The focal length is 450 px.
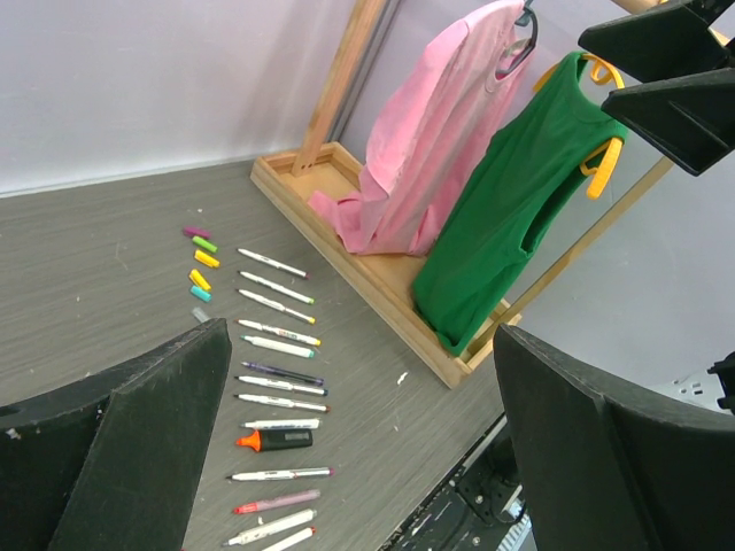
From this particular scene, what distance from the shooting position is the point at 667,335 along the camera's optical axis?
31.20 inches

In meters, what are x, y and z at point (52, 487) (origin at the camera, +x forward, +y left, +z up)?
(0.064, 0.046, -0.030)

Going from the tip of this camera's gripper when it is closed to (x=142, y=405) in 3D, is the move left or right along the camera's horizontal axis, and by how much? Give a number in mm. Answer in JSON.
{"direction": "left", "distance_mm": 43}

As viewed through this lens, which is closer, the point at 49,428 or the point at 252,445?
the point at 49,428

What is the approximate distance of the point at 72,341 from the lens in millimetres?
561

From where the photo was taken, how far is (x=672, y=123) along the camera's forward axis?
283 millimetres

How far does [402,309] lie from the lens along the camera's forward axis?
0.778 m

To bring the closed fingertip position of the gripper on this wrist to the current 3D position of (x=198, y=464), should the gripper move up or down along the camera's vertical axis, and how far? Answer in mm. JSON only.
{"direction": "down", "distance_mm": 34}

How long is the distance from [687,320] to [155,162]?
981mm

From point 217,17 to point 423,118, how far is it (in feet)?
1.329

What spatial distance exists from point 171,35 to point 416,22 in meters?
0.479

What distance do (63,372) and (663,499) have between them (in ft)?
2.055

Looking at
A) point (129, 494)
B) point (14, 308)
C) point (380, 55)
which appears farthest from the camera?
point (380, 55)

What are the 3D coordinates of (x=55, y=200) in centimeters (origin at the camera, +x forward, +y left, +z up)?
(68.2, 47.9, 11.9)

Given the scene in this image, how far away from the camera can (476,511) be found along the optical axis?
0.635m

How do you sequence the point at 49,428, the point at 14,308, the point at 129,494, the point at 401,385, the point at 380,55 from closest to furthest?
the point at 49,428, the point at 129,494, the point at 14,308, the point at 401,385, the point at 380,55

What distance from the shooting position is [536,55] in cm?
77.6

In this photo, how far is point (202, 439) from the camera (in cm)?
12.3

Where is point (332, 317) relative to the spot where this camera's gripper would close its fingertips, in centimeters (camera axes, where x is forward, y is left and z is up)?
(61.4, 5.8, -5.0)

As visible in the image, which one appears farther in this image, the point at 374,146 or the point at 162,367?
the point at 374,146

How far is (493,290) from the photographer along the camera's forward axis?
0.653m

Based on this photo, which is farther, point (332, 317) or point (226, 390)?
point (332, 317)

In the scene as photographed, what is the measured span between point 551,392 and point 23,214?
776mm

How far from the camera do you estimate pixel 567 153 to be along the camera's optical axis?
21.00 inches

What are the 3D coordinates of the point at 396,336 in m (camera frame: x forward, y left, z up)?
(0.795, -0.051, -0.105)

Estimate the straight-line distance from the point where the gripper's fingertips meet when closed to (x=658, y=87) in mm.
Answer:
257

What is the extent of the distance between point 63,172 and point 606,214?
0.822 metres
